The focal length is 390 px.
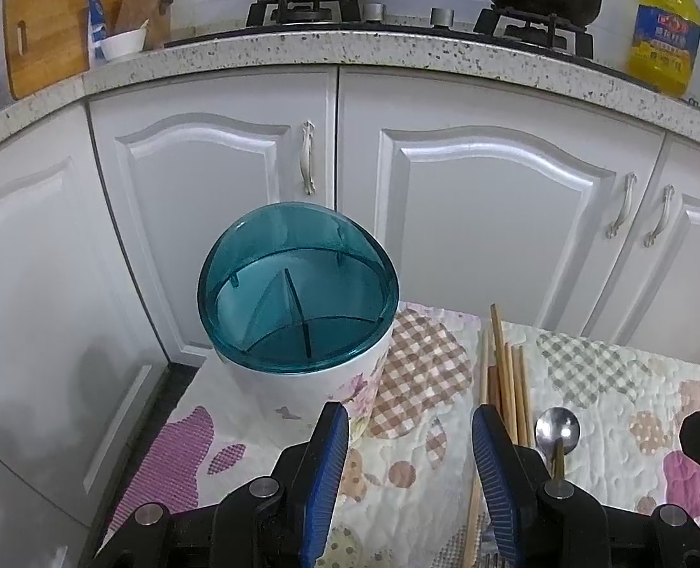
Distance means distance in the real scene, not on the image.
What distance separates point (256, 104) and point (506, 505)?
535 millimetres

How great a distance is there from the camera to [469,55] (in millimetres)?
377

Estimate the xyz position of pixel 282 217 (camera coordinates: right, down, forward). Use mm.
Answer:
(-47, -46, 266)

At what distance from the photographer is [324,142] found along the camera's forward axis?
1.654ft

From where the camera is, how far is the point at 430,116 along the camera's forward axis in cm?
45.7

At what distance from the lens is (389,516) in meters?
0.228

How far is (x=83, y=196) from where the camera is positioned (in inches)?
22.45

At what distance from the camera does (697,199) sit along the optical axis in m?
0.406

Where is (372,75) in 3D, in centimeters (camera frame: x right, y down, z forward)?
(1.9, -25.9, 43.8)

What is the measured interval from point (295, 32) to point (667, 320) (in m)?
0.760

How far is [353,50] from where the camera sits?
40.3 cm

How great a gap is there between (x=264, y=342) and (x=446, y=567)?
0.182 m

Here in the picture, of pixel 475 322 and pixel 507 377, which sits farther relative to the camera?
pixel 475 322

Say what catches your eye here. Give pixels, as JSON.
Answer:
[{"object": "teal divided insert", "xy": [295, 311]}]

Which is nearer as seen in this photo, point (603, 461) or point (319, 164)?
point (603, 461)

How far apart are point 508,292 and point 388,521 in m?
0.458

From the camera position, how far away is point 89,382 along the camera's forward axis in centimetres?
62.4

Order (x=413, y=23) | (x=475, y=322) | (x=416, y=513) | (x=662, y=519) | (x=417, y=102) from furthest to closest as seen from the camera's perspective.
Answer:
(x=413, y=23) → (x=417, y=102) → (x=475, y=322) → (x=416, y=513) → (x=662, y=519)
